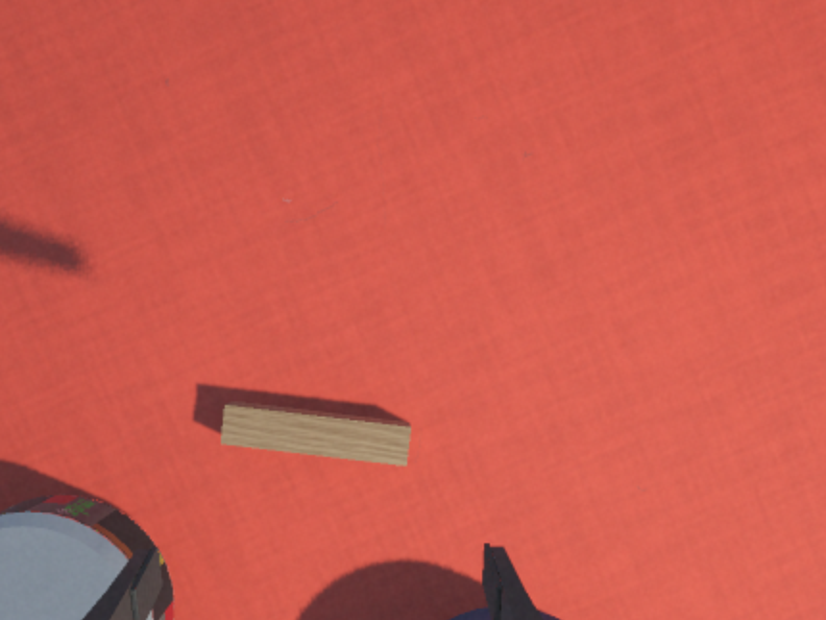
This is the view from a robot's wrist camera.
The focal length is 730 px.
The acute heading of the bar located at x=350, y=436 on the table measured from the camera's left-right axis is 7 degrees.
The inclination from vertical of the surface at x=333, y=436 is 90 degrees.
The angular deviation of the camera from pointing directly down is 4 degrees.
